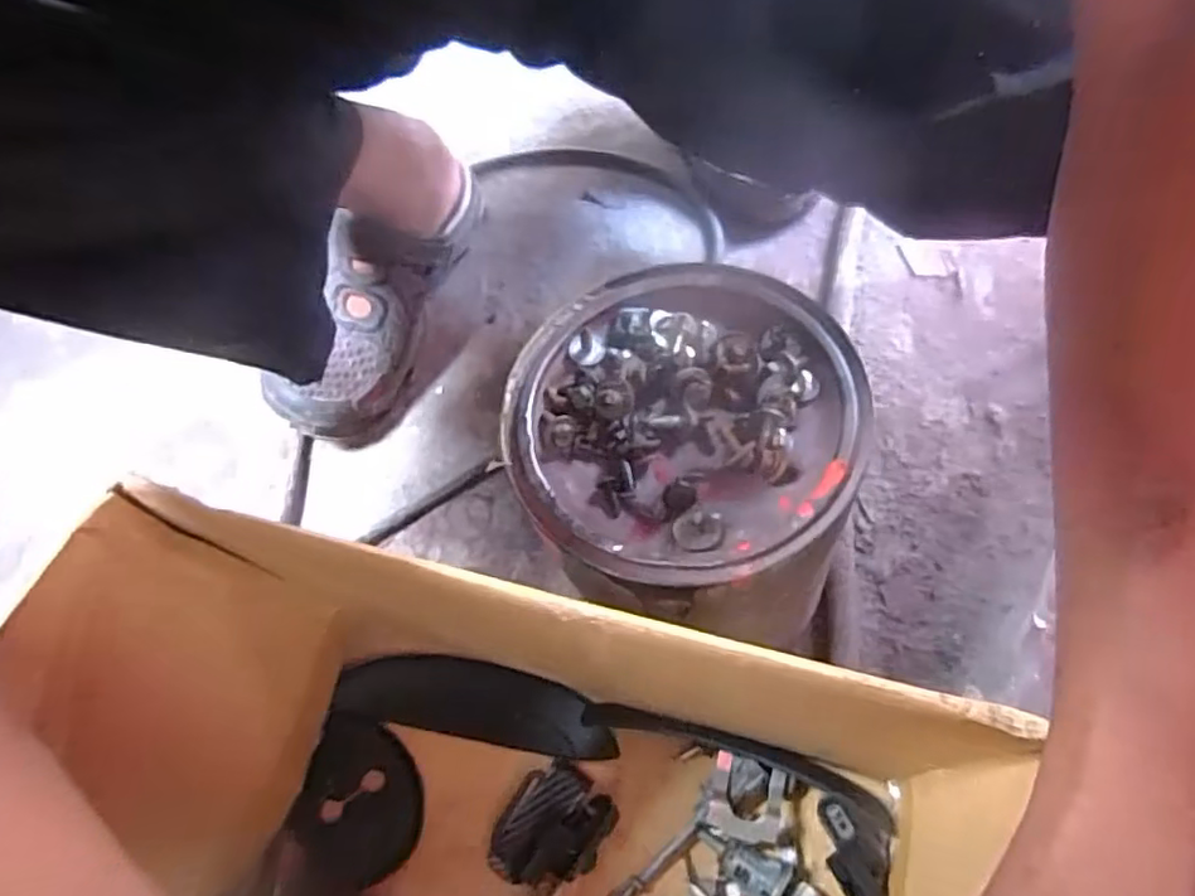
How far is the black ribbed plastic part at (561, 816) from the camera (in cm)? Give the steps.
Edge pixels: (582, 770), (511, 885)
Actual span ~ 7.1 cm
Span in pixels = sqrt((582 - 511)**2 + (885 - 770)**2) = 135 px
Focal length ~ 730 px
Distance from the camera = focal length * actual span / span in pixels = 730 * 7.1 / 135 = 38.4 cm
